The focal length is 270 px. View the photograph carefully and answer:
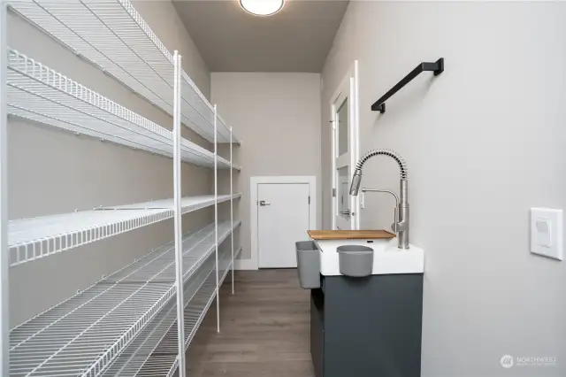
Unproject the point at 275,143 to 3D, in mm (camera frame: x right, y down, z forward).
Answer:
(-99, -590, 3631)

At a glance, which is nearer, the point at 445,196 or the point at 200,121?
the point at 445,196

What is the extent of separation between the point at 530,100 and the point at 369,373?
3.65ft

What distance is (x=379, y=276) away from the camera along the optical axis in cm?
114

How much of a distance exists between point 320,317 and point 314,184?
2.47 meters

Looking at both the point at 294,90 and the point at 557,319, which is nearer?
the point at 557,319

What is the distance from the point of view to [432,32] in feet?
3.57

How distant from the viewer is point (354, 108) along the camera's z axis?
6.80ft

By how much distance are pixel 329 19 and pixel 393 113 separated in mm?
1554

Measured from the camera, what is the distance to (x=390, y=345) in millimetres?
1137

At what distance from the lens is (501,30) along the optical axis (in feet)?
2.53

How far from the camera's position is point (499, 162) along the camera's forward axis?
2.56 feet

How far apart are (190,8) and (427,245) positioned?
98.7 inches

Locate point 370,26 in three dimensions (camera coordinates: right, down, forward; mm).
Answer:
(564, -1041, 1762)

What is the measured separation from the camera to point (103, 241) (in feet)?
4.43

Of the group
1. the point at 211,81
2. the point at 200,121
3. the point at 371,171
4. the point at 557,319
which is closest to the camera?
the point at 557,319

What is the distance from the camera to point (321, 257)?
1170mm

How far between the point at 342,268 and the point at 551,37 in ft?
3.00

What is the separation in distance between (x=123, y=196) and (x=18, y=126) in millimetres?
664

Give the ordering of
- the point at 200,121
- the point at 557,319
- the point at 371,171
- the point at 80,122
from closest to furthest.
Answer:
the point at 557,319
the point at 80,122
the point at 371,171
the point at 200,121

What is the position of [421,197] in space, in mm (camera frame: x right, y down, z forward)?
(588, 39, 1167)

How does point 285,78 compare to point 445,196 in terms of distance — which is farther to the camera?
point 285,78

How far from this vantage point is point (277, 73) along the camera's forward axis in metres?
3.62
